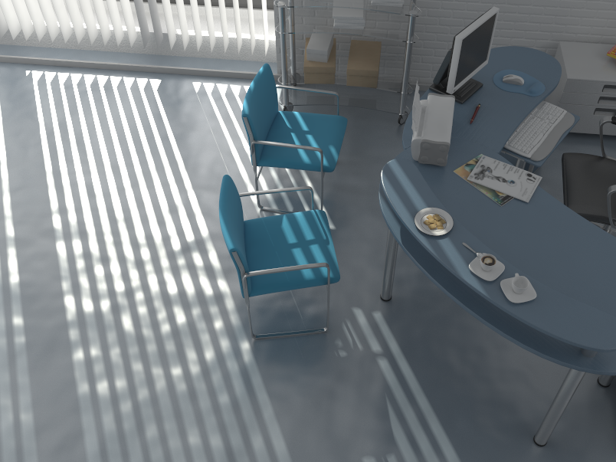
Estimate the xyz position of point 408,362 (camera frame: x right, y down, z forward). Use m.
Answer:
(0.51, 0.66, 3.40)

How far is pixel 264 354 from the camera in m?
3.44

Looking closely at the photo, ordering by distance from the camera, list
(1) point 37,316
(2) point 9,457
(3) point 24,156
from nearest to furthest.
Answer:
(2) point 9,457 → (1) point 37,316 → (3) point 24,156

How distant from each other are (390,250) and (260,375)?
0.89 metres

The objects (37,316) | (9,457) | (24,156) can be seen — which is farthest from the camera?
(24,156)

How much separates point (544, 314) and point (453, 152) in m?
1.10

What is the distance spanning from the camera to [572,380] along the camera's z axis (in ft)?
8.73

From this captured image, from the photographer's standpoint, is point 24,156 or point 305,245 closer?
point 305,245

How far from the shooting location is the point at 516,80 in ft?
12.0

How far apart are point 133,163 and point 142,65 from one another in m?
1.04

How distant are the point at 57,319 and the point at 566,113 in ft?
9.54

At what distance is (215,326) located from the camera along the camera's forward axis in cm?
356

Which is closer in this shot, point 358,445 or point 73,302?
point 358,445

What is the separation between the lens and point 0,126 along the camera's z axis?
4.70 metres

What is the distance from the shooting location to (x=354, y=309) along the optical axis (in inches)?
143

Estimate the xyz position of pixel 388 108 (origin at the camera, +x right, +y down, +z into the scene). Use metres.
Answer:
(0.55, -0.83, 4.60)

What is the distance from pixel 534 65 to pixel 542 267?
1502 millimetres

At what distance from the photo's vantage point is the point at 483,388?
329cm

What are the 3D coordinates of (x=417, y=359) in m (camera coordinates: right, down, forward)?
(0.55, 0.65, 3.41)

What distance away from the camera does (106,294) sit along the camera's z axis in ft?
12.2

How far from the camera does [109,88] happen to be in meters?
4.98

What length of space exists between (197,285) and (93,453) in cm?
103

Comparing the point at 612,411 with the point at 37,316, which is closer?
the point at 612,411
